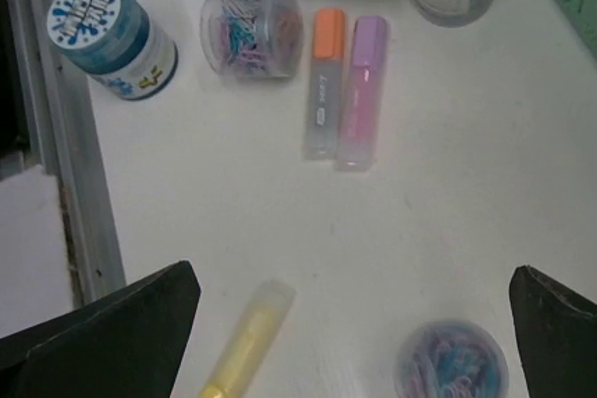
[request] If the photo were flipped upside down, which of the orange highlighter seen at x=327, y=53 or the purple highlighter seen at x=355, y=155 would end up nearer the bottom edge?
[reply] the orange highlighter
[request] Starting a slow downward pan at the top of the picture, which would a viewer see before the other: the orange highlighter seen at x=327, y=53 or the purple highlighter seen at x=355, y=155?
[reply] the orange highlighter
